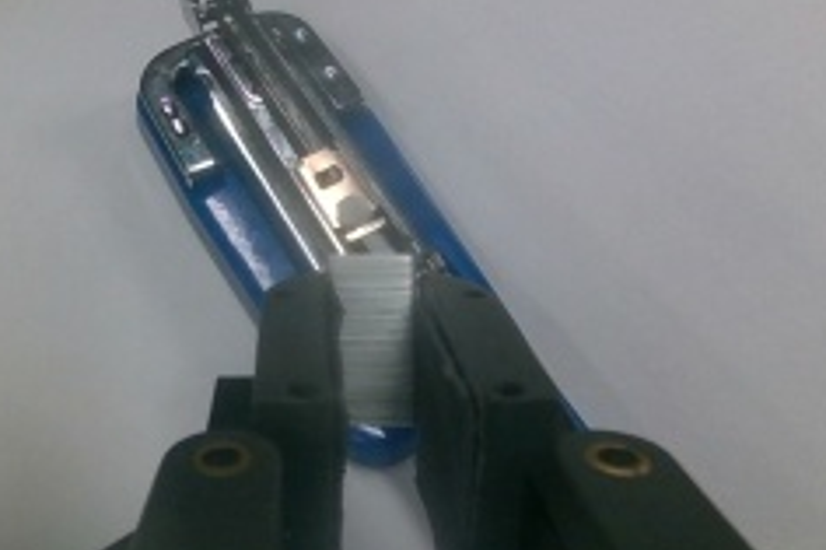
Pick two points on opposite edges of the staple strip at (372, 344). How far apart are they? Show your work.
True size ≈ 2.3 cm
Edges: (372, 253), (372, 429)
Apparent size = 429 − 253 = 176 px
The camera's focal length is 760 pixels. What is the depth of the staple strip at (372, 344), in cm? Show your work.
Distance = focal length × true size / apparent size = 760 × 2.3 / 176 = 9.9 cm
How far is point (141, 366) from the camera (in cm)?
18.8
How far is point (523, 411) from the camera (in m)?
0.074
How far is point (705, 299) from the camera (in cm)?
18.4
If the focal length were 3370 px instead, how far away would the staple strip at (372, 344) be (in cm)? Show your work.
Distance = focal length × true size / apparent size = 3370 × 2.3 / 176 = 44.0 cm
